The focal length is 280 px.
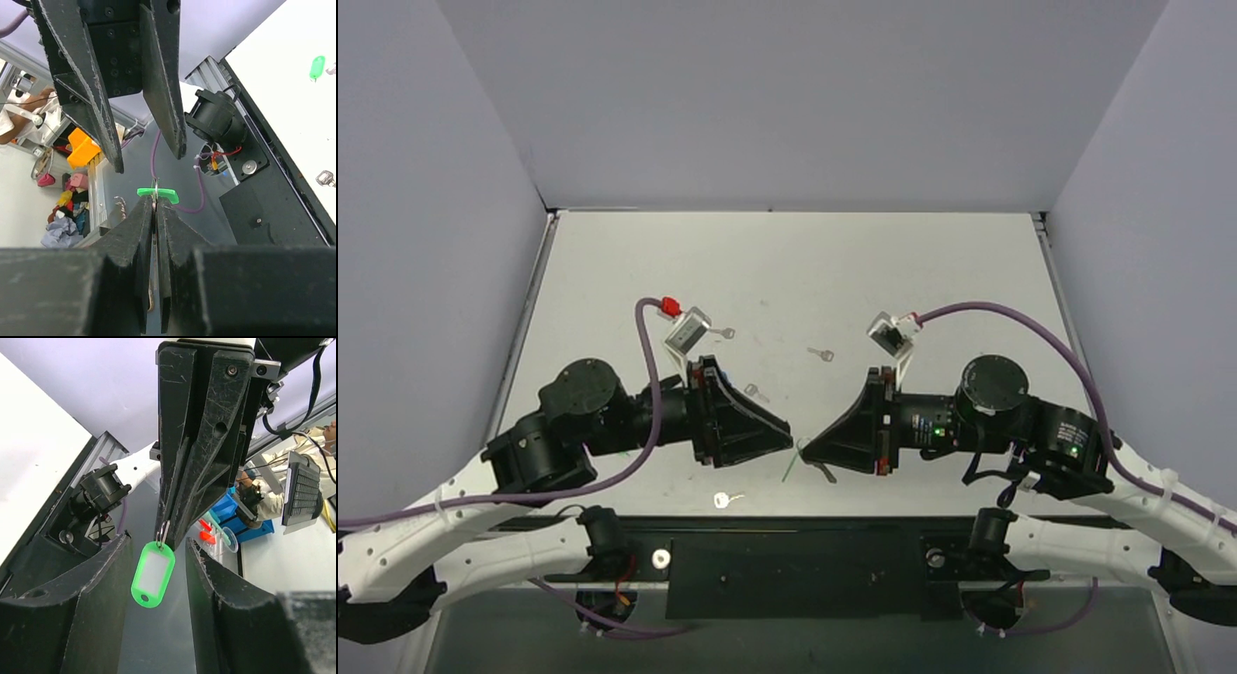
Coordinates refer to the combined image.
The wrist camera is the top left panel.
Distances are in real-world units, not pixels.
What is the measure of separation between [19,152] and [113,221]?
232.3 cm

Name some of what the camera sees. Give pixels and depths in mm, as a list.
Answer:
- silver key (332,182): 436 mm
- brighter green tag (317,68): 521 mm

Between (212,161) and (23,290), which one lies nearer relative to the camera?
(23,290)

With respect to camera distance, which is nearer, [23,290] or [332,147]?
[23,290]

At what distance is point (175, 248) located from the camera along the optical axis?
78mm

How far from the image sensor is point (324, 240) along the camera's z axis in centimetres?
41.8

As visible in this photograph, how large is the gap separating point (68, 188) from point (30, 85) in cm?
188.4

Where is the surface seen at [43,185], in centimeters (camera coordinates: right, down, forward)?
(-118.3, 16.4, 258.1)

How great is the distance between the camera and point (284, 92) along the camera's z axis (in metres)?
0.56

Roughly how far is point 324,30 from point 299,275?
2.131ft

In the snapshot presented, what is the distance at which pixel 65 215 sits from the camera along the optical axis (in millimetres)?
2411

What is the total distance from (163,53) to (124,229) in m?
0.10

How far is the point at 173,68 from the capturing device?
146 millimetres

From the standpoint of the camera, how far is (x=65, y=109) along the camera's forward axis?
0.18m

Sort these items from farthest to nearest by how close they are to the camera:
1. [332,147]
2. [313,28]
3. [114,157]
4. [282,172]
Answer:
[313,28] > [282,172] > [332,147] > [114,157]

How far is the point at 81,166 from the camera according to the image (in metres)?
1.04

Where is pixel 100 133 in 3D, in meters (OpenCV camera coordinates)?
(-0.037, -0.019, 0.152)

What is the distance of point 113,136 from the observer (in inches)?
5.38
